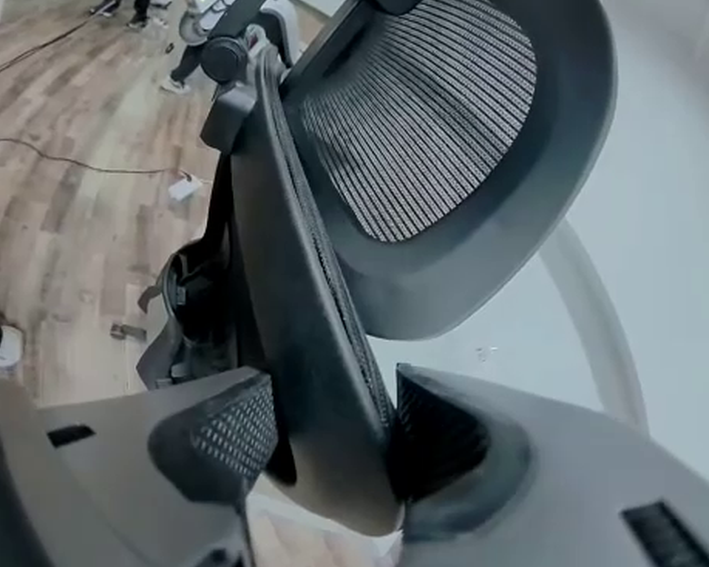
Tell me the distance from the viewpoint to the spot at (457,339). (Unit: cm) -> Around 105.9 cm.
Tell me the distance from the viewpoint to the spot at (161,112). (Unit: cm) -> Around 102.4 cm.
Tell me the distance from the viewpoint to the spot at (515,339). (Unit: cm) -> Around 93.2 cm.
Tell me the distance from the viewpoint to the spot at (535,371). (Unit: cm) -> Around 86.4 cm.
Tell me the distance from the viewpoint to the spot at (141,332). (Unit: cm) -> Around 72.7 cm.
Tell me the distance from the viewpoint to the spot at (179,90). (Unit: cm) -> Around 119.0 cm.
